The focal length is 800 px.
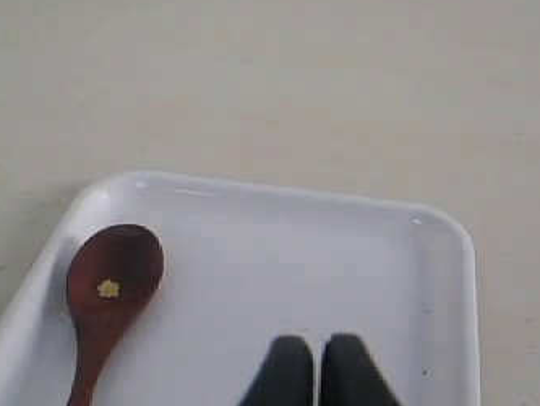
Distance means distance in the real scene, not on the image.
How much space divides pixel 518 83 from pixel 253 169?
21.4 cm

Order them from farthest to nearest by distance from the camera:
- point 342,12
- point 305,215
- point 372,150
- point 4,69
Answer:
point 342,12, point 4,69, point 372,150, point 305,215

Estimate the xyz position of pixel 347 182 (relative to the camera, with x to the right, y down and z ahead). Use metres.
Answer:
(0.045, -0.012, 0.455)

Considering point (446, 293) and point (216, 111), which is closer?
point (446, 293)

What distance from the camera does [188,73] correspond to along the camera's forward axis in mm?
548

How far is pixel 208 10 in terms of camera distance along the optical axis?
628 millimetres

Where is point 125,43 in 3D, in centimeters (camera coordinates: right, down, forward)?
(-10.3, -11.5, 58.1)

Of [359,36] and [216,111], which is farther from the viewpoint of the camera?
[359,36]

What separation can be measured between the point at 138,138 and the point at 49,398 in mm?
191

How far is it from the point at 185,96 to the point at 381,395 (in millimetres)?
444

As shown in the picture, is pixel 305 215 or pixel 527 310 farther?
pixel 305 215

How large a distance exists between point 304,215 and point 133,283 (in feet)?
0.334

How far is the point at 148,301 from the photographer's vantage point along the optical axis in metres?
0.365

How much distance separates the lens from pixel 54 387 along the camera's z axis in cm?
33.9

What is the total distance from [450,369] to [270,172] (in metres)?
0.165

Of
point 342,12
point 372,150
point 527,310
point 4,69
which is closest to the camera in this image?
point 527,310

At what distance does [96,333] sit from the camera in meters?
0.347

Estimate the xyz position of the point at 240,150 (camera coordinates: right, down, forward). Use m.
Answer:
(-0.017, -0.031, 0.477)

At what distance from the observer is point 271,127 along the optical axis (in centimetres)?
49.8

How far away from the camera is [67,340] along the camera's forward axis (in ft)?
1.181

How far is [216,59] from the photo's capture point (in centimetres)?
56.6

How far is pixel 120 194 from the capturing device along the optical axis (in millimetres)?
433

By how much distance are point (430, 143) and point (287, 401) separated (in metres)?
0.409
